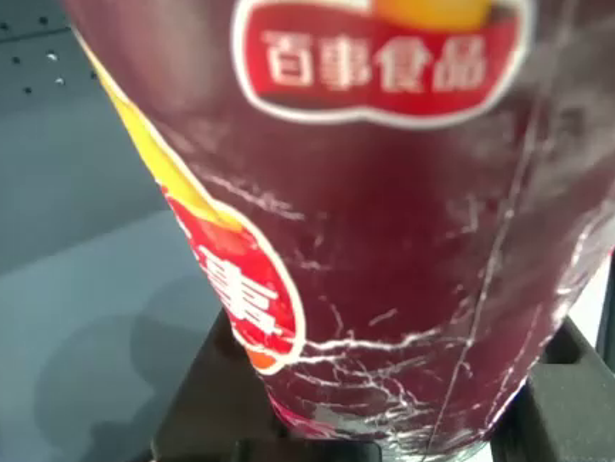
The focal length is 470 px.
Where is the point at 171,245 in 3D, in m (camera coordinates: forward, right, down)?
(0.293, -0.083, 0.009)

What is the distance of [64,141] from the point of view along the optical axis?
340 mm

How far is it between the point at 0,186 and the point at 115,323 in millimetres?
129

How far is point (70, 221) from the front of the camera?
0.296m

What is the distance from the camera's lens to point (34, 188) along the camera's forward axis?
12.15 inches

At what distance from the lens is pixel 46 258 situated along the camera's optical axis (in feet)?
0.908

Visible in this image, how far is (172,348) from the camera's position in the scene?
0.248 m

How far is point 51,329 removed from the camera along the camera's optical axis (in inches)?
9.80

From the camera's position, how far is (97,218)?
0.301 metres

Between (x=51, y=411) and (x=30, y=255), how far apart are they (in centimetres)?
9.8

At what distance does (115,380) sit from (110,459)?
0.038 m

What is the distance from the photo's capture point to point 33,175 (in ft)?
1.035

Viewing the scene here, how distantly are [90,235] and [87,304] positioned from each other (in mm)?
50

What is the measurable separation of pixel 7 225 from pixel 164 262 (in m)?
0.095

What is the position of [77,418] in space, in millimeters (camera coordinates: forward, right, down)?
(220, -107, 87)

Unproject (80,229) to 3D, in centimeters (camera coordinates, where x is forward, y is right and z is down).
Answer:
(29.3, -13.8, -0.1)

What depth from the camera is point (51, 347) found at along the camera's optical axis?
24.2 centimetres

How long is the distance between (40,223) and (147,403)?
0.137 m
